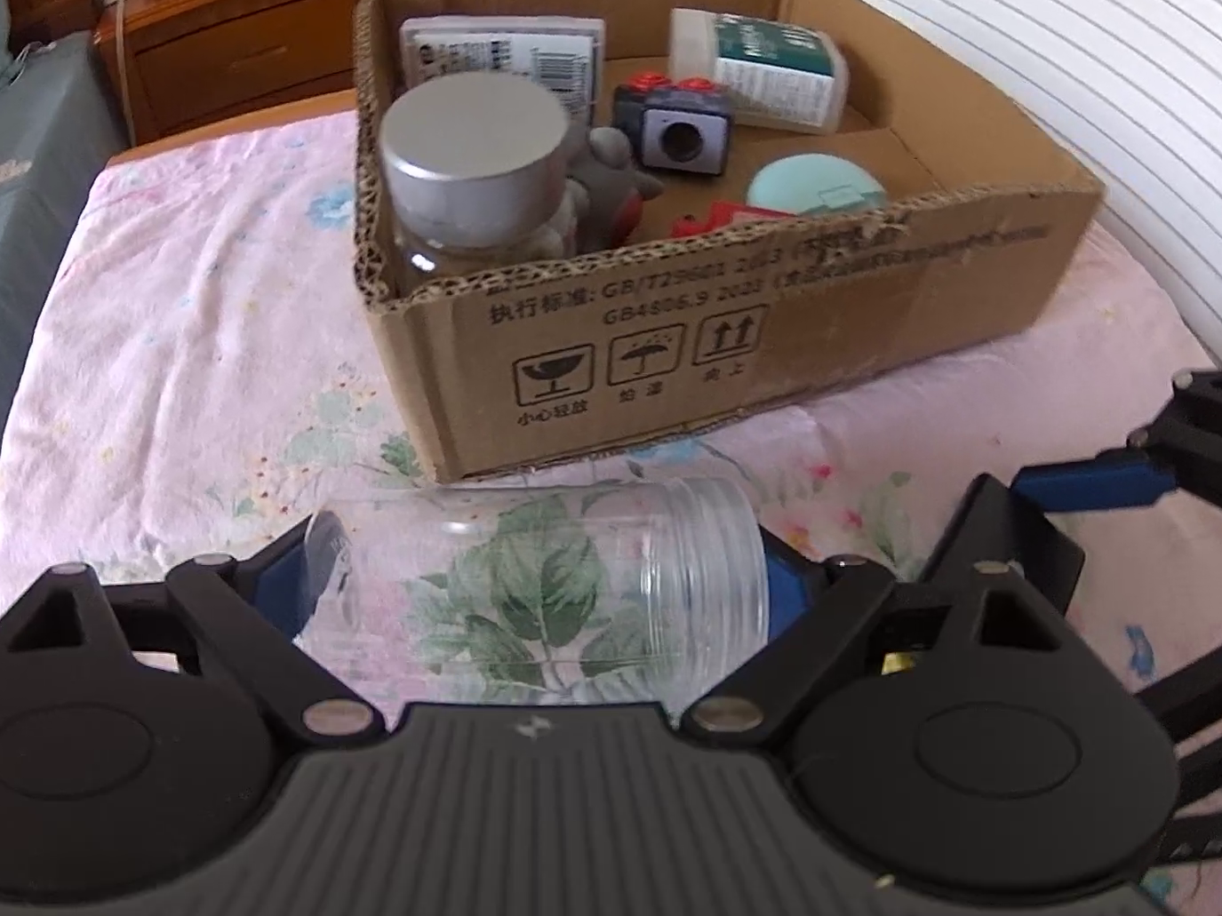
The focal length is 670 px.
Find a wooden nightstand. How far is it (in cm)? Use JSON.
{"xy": [261, 31], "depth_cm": 88.1}
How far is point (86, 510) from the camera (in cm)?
18.7
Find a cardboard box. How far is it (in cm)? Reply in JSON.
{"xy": [532, 364], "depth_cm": 15.7}
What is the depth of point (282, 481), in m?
0.196
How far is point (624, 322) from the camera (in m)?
0.155
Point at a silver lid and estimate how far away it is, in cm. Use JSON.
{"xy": [474, 147], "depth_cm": 12.7}
